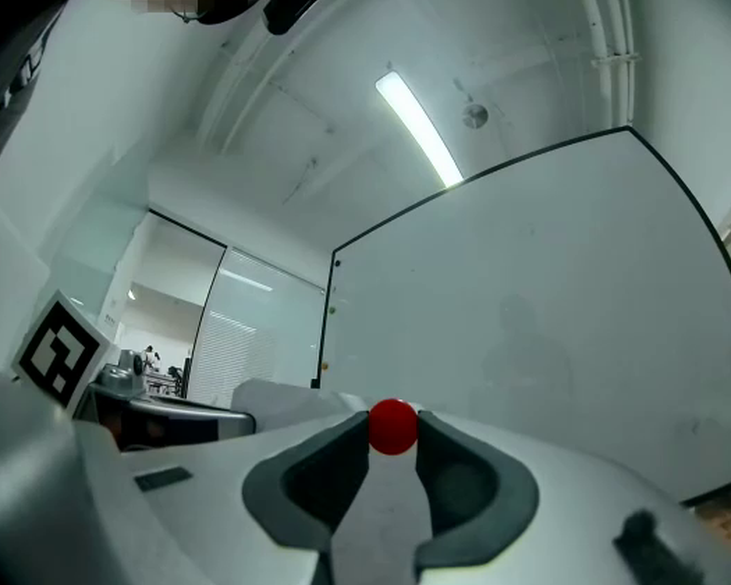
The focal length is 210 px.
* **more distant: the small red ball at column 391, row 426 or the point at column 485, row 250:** point at column 485, row 250
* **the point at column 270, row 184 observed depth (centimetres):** 267.6
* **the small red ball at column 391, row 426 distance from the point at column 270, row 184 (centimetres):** 328.9
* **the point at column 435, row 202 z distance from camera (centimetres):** 64.5
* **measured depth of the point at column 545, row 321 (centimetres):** 31.6
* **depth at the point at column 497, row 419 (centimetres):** 31.0
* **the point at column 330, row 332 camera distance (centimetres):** 77.4
